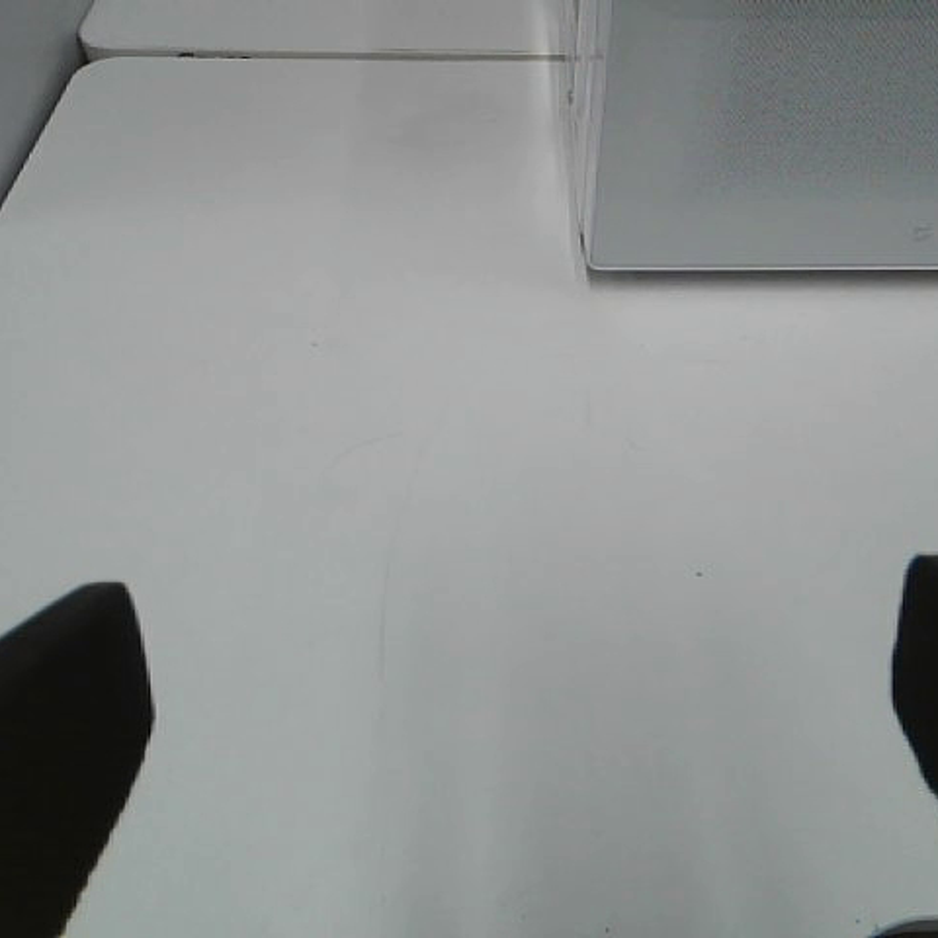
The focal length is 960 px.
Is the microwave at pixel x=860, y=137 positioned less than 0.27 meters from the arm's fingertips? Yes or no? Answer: no
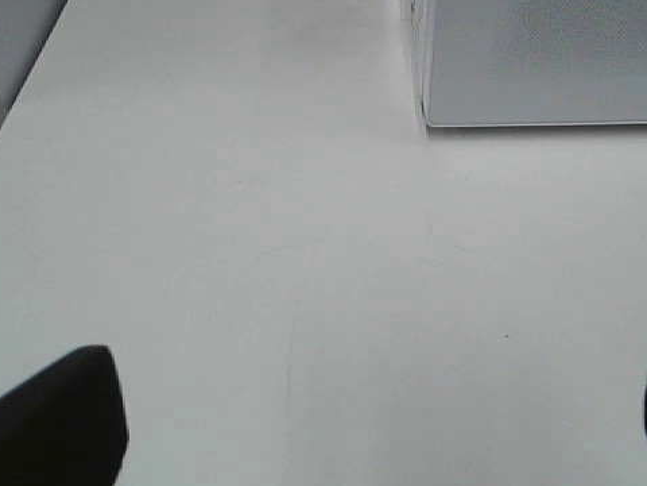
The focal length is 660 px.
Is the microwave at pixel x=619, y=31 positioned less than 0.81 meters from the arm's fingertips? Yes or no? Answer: yes
